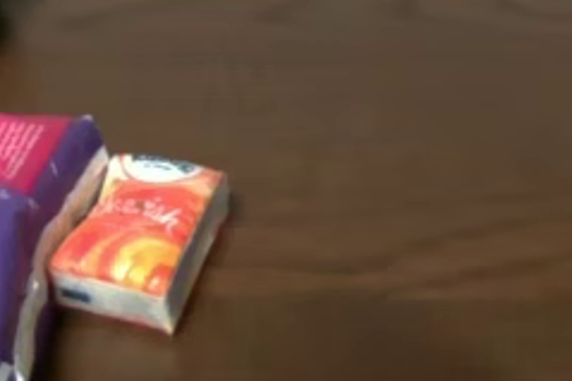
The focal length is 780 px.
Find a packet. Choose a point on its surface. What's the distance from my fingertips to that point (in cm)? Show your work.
Where the fingertips would meet: at (264, 366), depth ≈ 9.5 cm
Packet: at (125, 262), depth ≈ 28.9 cm
Forward = object depth - fingertip depth = 28.9 - 9.5 = 19.4 cm
Right of the fingertips ≈ -5.2 cm
Down from the fingertips ≈ 3.3 cm
Total distance = √(forward² + right² + down²) = √(19.4² + (-5.2)² + 3.3²) = 20.4 cm
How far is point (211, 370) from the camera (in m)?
0.283
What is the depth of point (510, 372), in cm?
28.1
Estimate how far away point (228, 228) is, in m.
0.347
